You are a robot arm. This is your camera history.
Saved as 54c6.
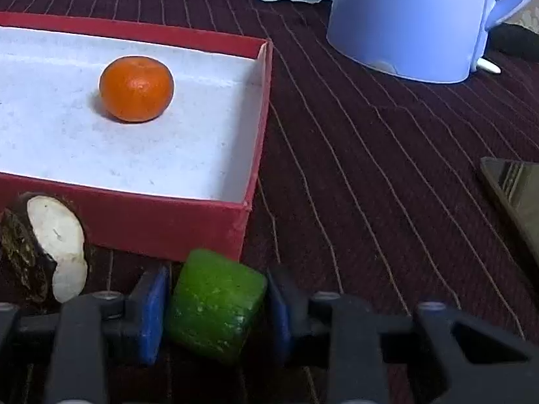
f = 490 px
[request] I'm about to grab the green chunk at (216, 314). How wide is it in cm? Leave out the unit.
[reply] 2.3
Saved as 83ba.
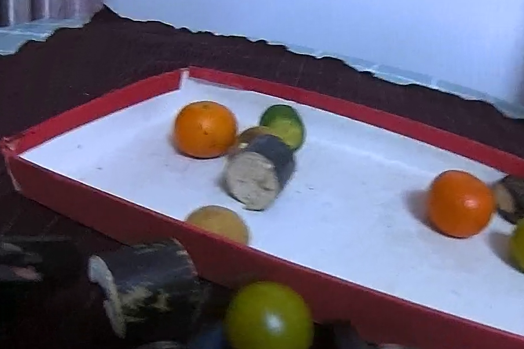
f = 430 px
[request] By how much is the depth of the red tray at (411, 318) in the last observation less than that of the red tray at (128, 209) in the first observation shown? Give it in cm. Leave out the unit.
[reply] 2.7
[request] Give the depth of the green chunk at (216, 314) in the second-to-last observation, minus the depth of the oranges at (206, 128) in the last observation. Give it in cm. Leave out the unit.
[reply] -14.6
